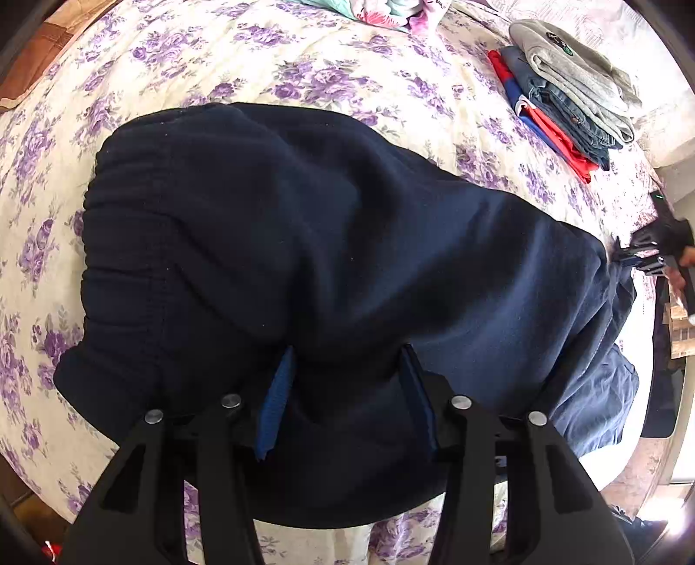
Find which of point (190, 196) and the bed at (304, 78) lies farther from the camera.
bed at (304, 78)

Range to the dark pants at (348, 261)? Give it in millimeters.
114

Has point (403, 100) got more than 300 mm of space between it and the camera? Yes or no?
no

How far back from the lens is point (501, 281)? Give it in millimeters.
123

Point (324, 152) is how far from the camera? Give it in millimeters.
114

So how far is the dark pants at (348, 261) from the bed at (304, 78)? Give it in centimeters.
14.8

